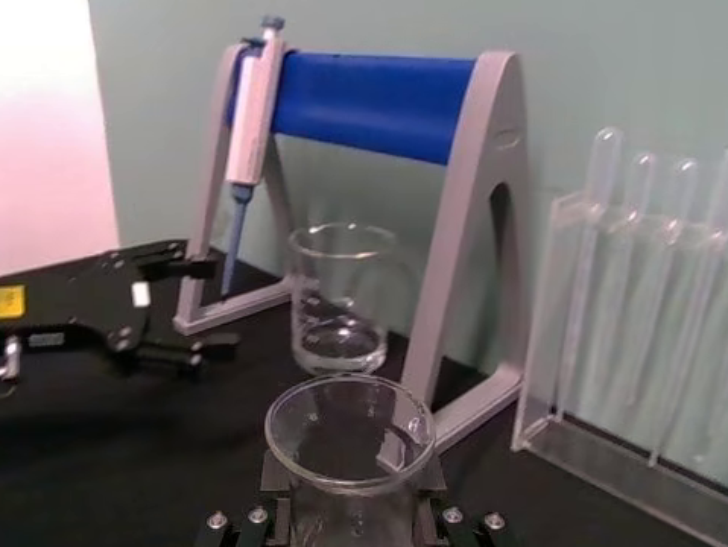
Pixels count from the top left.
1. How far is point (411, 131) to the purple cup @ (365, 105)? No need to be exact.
This photo doesn't show any purple cup.
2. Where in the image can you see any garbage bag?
I can't find the garbage bag in this picture.
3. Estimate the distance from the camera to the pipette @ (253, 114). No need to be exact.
approximately 491 mm
